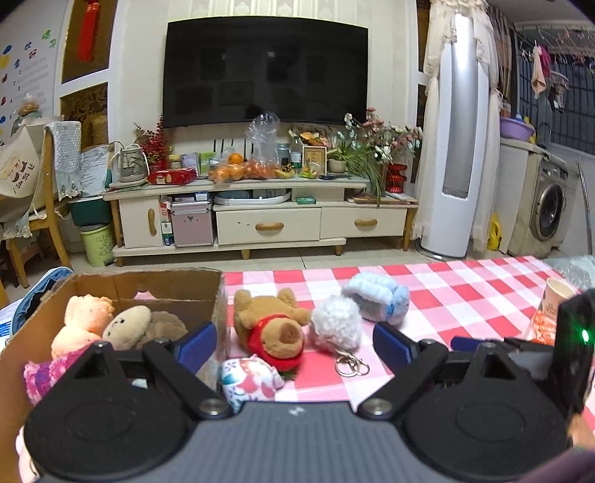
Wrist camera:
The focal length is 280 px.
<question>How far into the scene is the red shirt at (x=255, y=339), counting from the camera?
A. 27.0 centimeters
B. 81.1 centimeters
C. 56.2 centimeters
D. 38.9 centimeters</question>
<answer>A</answer>
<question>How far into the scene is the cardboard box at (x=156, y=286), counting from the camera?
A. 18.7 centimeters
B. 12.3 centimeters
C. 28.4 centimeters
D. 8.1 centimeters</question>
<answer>C</answer>
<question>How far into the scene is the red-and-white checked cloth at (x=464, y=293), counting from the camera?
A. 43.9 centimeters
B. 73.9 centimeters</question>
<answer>A</answer>
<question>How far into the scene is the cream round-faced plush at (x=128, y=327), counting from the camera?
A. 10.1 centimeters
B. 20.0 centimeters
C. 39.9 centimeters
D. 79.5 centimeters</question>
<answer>B</answer>
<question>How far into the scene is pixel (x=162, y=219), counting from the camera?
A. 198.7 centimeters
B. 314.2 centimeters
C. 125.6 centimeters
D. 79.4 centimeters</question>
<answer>C</answer>
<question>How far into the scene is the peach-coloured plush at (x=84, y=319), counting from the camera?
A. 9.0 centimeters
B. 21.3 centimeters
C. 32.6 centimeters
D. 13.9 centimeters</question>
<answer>B</answer>
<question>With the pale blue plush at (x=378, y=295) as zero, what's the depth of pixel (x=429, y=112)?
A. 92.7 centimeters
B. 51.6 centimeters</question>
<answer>A</answer>
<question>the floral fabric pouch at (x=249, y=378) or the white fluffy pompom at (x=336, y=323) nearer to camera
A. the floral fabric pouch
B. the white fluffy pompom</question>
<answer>A</answer>
